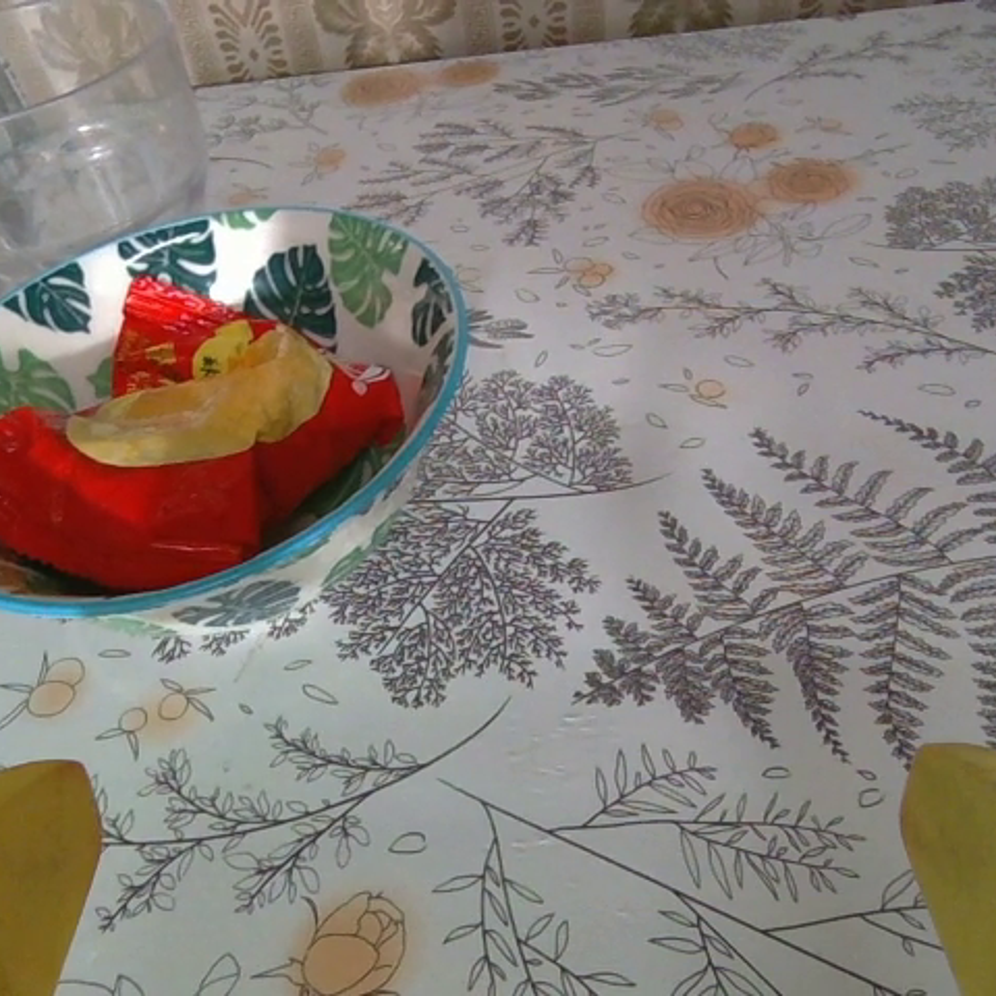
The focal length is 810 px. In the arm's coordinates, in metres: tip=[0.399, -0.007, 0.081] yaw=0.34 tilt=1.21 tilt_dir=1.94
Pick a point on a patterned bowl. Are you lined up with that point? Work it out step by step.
Patterned bowl: at (339, 274)
Going straight down, the gripper lands at: (536, 946)
Gap right in the picture ~ -0.040 m
Gap up in the picture ~ 0.142 m
Picture right, in the arm's axes = (cos(yaw), sin(yaw)) = (cos(0.34), sin(0.34)) = (0.943, 0.333)
Picture up, in the arm's axes = (-sin(yaw), cos(yaw)) = (-0.333, 0.943)
Move = gap right * picture right + gap up * picture up = -0.040 * (0.943, 0.333) + 0.142 * (-0.333, 0.943) = (-0.085, 0.121) m
Goal = tip + move = (0.399, -0.007) + (-0.085, 0.121) = (0.314, 0.114) m
Distance to move = sqrt((-0.085)**2 + 0.121**2) = 0.148 m
Lined up (within 0.02 m)? 0.148 >= 0.02, so no
